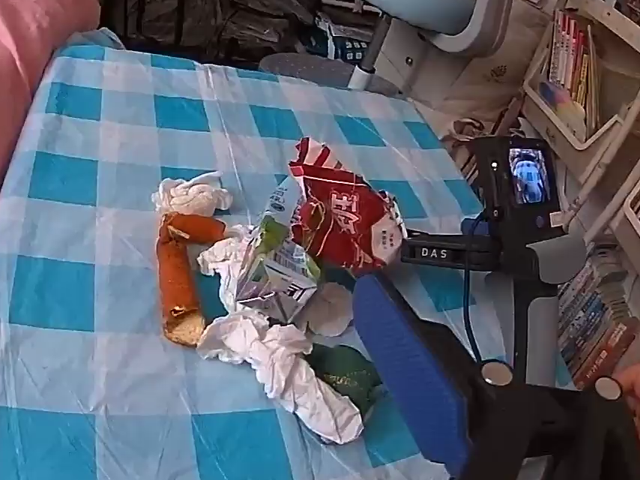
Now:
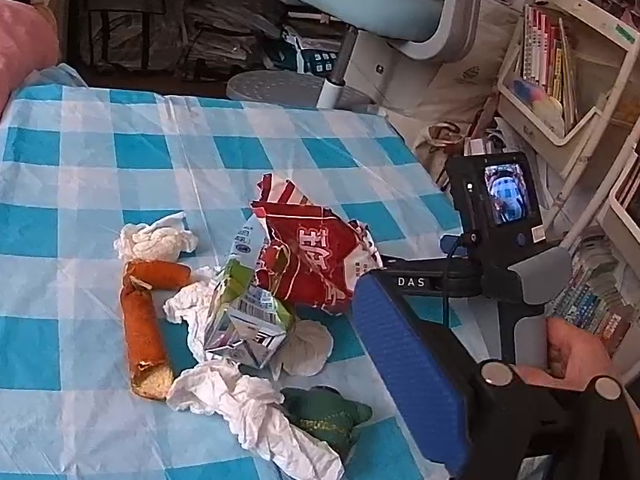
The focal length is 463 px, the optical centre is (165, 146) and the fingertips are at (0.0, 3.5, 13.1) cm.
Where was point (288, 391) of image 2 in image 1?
[315, 345]
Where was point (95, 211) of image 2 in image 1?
[135, 166]
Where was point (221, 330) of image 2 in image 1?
[254, 281]
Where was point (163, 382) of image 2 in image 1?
[195, 328]
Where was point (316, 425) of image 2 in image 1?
[339, 380]
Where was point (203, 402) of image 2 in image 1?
[232, 350]
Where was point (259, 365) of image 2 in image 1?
[287, 319]
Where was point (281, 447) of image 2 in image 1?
[305, 398]
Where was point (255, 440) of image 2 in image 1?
[281, 389]
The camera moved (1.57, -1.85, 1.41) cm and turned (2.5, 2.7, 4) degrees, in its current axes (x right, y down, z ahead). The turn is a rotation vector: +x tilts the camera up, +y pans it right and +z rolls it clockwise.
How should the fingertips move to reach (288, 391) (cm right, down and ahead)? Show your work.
Same point in image 1: (315, 345)
Lens distortion: too large to triangulate
Depth by eye ≈ 25.4 cm
Right of the camera ≈ 7.8 cm
Down from the camera ≈ 15.4 cm
Offset = (right, down, depth) − fingertips = (7.8, 15.4, 25.4) − (0.0, 3.5, 13.1) = (7.8, 11.9, 12.3) cm
If I closed now, would that point be between the fingertips? no
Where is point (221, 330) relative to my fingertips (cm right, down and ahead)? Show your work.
Same point in image 1: (254, 281)
Lens distortion: too large to triangulate
Depth by eye ≈ 26.3 cm
Right of the camera ≈ 3.4 cm
Down from the camera ≈ 11.1 cm
Offset = (right, down, depth) − fingertips = (3.4, 11.1, 26.3) − (0.0, 3.5, 13.1) = (3.4, 7.6, 13.2) cm
If I closed now, would that point be between the fingertips? no
